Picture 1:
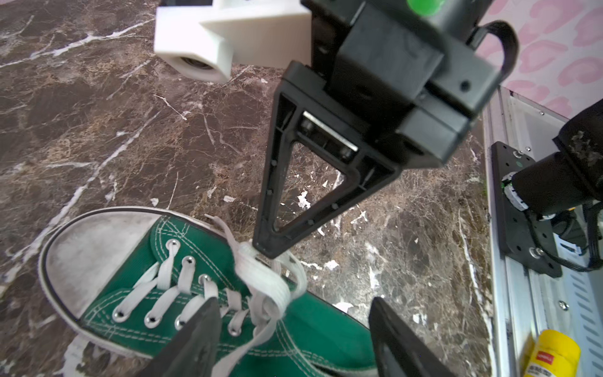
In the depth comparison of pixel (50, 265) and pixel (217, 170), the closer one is pixel (50, 265).
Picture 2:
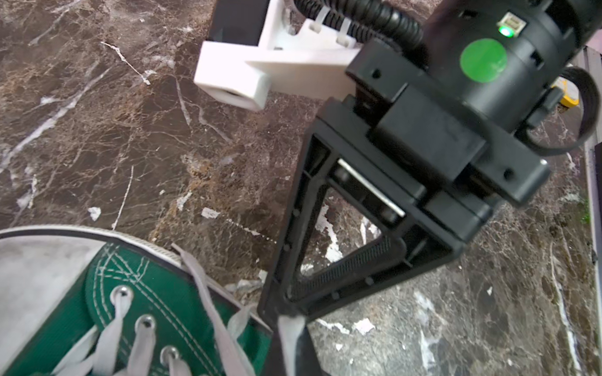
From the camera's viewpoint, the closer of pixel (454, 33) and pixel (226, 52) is pixel (454, 33).
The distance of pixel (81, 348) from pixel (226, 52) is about 13.3cm.
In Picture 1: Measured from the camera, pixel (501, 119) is 40.7cm away.
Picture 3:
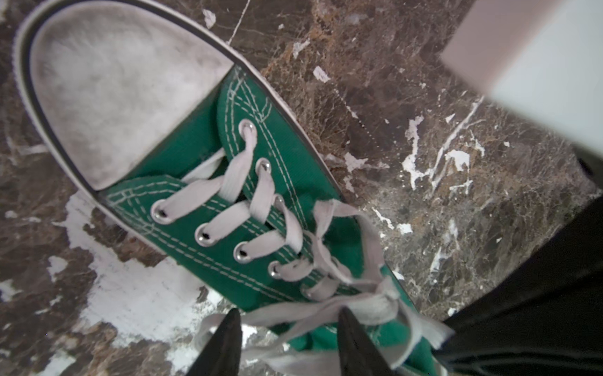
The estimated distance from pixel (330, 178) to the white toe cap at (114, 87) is 9.9cm.
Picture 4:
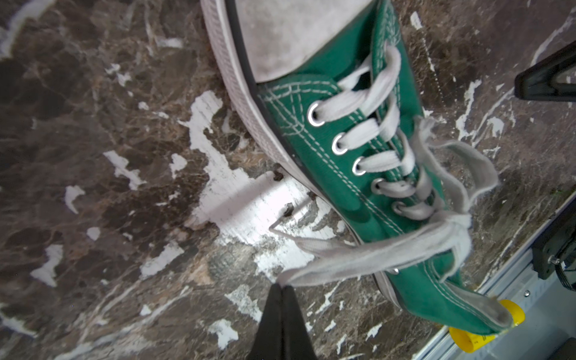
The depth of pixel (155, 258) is 11.3cm.
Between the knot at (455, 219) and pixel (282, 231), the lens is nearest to the knot at (455, 219).
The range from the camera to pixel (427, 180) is 10.2cm.
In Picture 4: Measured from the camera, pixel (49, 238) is 9.5cm away.
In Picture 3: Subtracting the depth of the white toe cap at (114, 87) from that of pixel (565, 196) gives 18.0cm.
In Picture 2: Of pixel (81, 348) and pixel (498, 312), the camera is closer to pixel (81, 348).
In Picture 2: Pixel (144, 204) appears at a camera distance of 18.7cm.
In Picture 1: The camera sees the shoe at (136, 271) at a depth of 14.2cm.
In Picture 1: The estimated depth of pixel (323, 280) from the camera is 20.1cm.
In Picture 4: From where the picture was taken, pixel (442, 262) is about 11.5cm away.
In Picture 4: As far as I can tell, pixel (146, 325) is 12.0cm from the camera.
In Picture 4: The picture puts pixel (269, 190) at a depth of 12.6cm.
